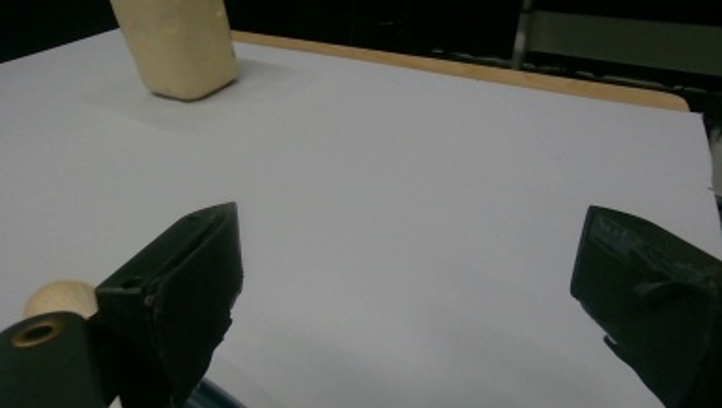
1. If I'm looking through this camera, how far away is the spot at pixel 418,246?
24.0 centimetres
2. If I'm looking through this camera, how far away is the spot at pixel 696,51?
126.8 centimetres
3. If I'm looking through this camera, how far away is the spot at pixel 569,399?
16.6 centimetres
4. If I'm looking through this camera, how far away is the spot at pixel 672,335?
6.7 centimetres
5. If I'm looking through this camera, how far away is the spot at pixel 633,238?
7.4 centimetres
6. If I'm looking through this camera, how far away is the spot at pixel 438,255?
23.4 centimetres
